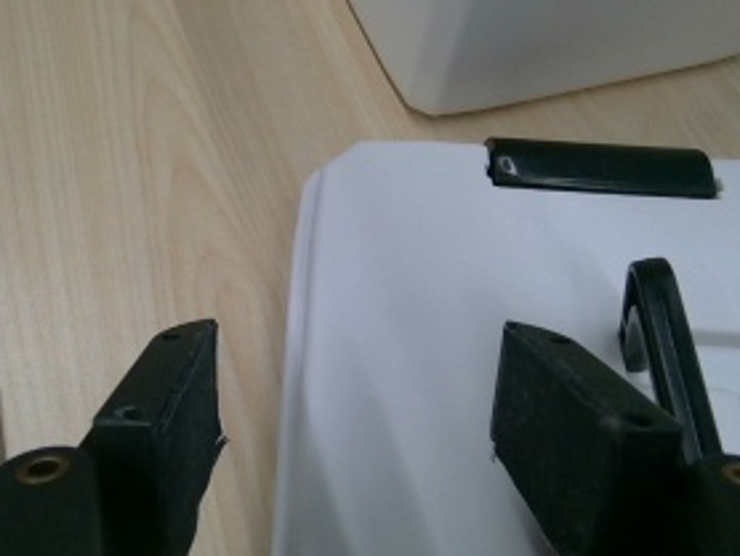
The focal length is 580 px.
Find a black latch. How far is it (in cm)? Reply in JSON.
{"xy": [602, 168], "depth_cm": 17.0}
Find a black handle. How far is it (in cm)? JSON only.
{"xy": [666, 347], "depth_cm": 9.1}
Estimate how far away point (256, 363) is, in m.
0.174
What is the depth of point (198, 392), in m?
0.088
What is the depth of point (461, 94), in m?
0.201
